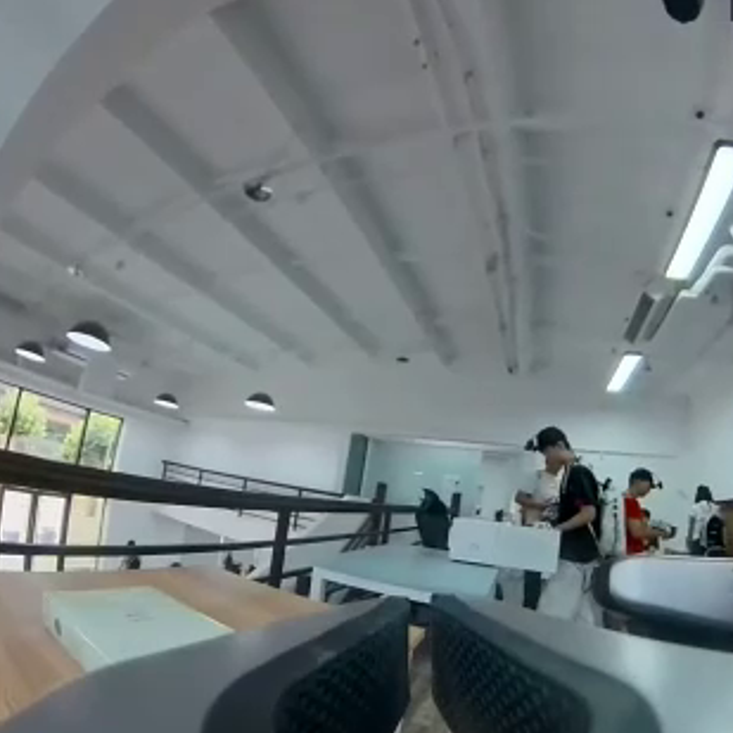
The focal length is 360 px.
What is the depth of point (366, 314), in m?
5.653
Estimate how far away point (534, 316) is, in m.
4.592
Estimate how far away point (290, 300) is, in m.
5.321
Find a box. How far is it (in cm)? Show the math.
Location: (477, 542)
Edges: (452, 536), (557, 553)
Span in pixels = √((557 − 452)² + (553 − 536)²) = 106 px
Physical span ≈ 65.1 cm
Depth = focal length × physical span / span in pixels = 360 × 65.1 / 106 = 221.1 cm
